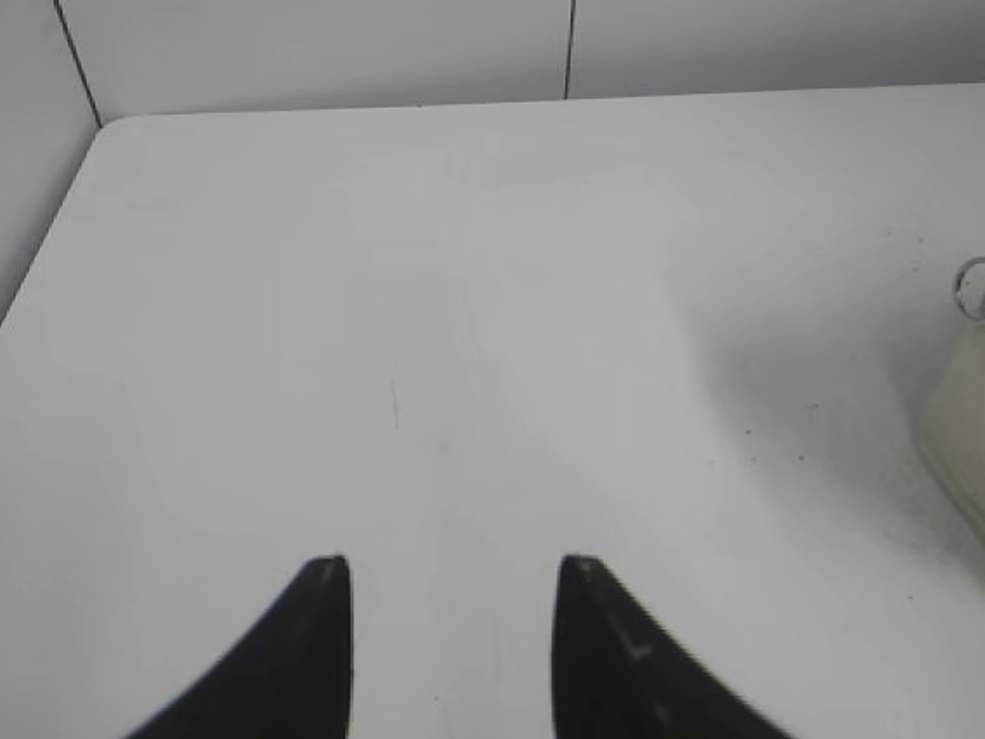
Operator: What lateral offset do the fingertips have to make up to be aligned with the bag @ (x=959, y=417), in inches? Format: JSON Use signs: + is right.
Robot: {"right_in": 9.3}
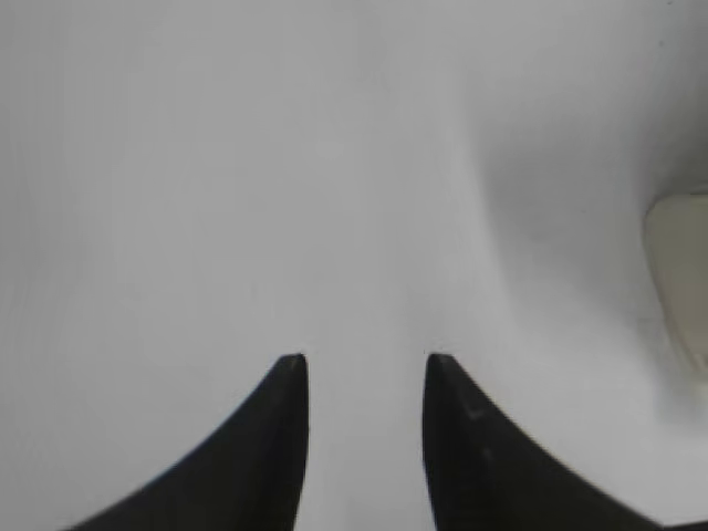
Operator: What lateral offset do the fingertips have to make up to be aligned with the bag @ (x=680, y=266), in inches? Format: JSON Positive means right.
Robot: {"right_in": 7.9}
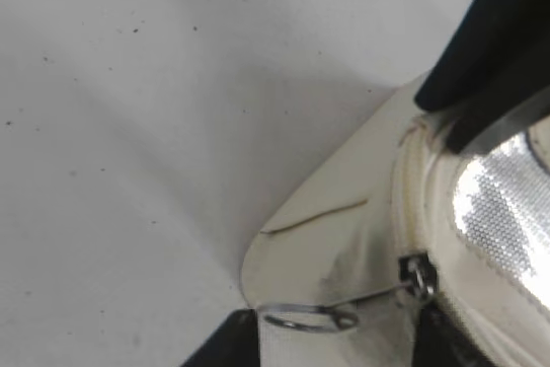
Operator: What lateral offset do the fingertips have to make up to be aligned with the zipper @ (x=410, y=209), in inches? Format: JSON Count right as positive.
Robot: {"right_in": 0.7}
